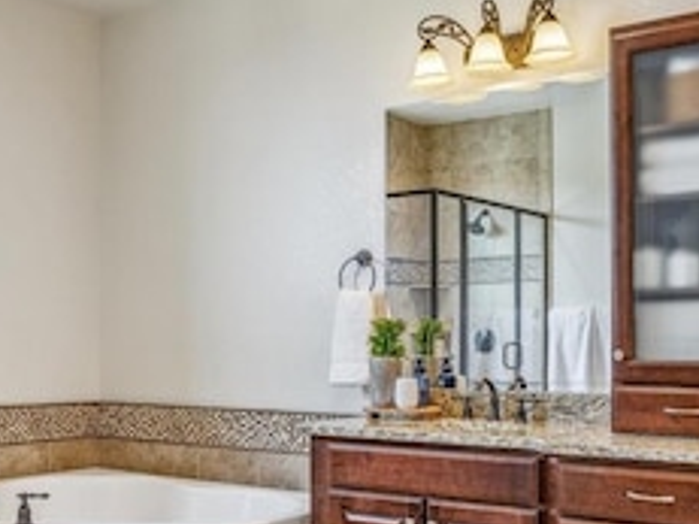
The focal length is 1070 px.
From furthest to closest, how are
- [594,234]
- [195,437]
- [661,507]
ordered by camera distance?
[195,437] > [594,234] > [661,507]

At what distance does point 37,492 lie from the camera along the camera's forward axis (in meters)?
4.11

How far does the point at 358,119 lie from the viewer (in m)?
4.15

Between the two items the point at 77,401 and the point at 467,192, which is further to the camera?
the point at 77,401

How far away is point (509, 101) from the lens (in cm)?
383

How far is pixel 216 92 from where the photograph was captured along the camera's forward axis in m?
4.56

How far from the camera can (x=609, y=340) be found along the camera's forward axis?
3487mm

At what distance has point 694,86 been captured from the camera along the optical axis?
3.29m

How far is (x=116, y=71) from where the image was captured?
4.91 m

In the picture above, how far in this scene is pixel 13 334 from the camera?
440 cm

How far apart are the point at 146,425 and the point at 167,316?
489 millimetres

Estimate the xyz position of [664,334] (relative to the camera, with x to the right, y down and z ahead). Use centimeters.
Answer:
(94, 23, 328)

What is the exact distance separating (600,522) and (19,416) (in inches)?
99.0

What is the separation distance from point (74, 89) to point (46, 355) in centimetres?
121

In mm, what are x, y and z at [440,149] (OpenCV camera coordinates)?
(321, -395, 3979)

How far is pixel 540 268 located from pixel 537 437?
71 cm

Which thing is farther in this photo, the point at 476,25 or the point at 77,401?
the point at 77,401

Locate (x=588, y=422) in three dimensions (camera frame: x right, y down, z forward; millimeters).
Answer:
(784, 537, 3556)

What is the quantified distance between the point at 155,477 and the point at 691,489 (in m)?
2.36

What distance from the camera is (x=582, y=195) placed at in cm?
363

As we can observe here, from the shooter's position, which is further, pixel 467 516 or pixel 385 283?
pixel 385 283

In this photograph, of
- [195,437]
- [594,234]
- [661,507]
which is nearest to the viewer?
[661,507]

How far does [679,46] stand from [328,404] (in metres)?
1.76
